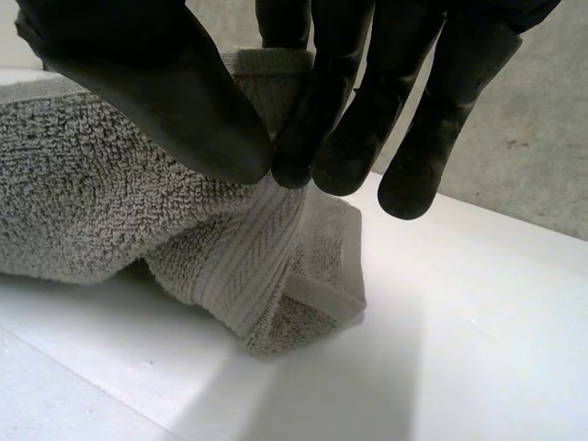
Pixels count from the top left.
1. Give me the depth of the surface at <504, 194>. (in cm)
About 56.4 cm.
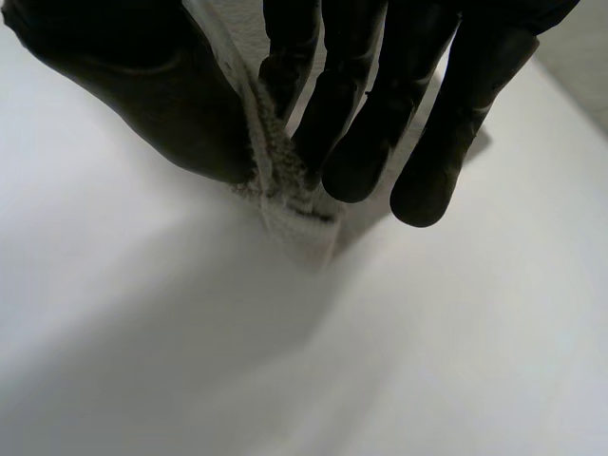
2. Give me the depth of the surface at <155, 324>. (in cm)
About 19.0 cm.
